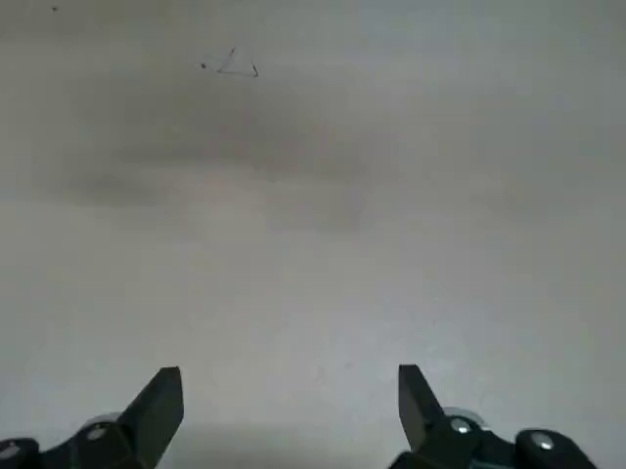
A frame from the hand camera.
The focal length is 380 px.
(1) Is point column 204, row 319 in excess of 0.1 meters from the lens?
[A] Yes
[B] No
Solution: A
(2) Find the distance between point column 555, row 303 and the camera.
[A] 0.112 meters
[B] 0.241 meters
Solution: B
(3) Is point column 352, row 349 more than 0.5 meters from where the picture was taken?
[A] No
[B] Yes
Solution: A
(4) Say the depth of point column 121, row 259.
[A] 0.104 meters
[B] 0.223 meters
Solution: B
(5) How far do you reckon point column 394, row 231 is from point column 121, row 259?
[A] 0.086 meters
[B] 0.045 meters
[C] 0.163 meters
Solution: C
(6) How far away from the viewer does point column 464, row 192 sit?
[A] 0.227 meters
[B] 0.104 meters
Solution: A
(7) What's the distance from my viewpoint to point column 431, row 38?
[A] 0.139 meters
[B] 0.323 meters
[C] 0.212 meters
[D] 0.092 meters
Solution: C
